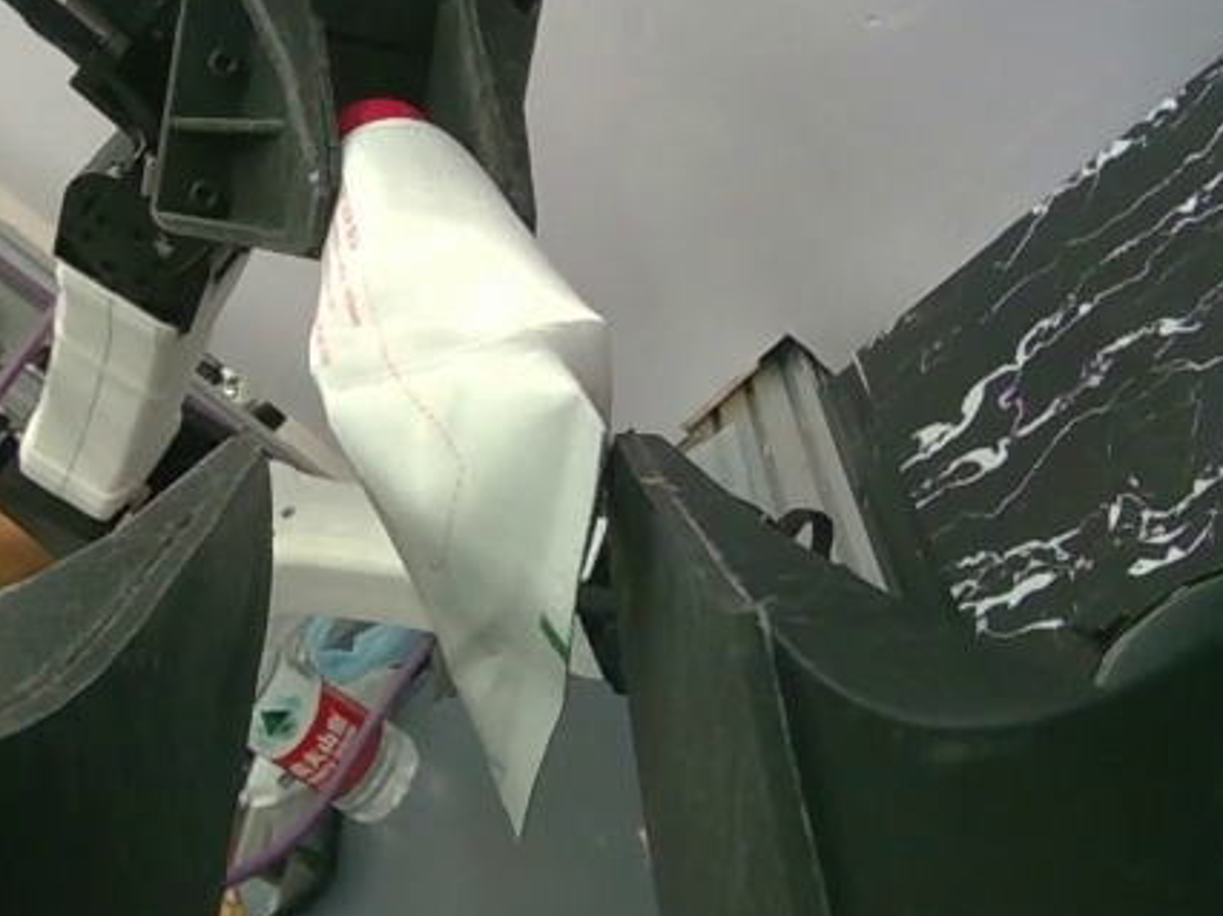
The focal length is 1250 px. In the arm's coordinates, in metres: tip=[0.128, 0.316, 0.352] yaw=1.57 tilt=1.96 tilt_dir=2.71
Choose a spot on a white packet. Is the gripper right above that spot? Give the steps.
White packet: at (460, 343)
Going straight down, the gripper lands at: (393, 444)
Gap right in the picture ≈ 0.016 m
Gap up in the picture ≈ -0.003 m
Picture right, in the arm's axes = (cos(yaw), sin(yaw)) = (cos(1.57), sin(1.57)) = (0.001, 1.000)
Picture up, in the arm's axes = (-sin(yaw), cos(yaw)) = (-1.000, 0.001)
Move = gap right × picture right + gap up × picture up = 0.016 × (0.001, 1.000) + (-0.003) × (-1.000, 0.001) = (0.003, 0.016) m
Goal = tip + move = (0.128, 0.316) + (0.003, 0.016) = (0.131, 0.332) m
Distance to move = √(0.003² + 0.016²) = 0.016 m
Lined up (within 0.02 m)? 0.016 < 0.02, so yes
